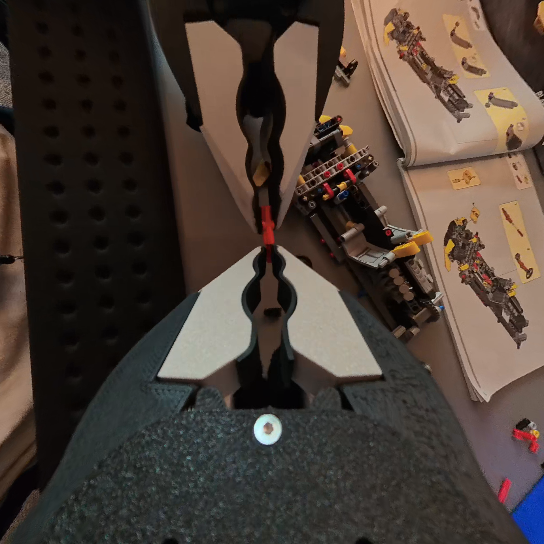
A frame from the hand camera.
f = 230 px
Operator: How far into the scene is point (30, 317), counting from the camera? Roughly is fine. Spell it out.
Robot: fifteen centimetres
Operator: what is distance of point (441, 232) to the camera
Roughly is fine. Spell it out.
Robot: twenty-five centimetres
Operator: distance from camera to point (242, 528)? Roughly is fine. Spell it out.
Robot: four centimetres
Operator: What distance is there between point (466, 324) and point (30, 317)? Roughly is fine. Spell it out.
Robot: thirty-nine centimetres
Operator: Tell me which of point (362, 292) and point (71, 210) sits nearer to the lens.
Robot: point (71, 210)
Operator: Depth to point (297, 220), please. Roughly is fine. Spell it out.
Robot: twenty-two centimetres
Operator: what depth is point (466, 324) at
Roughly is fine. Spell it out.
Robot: twenty-five centimetres
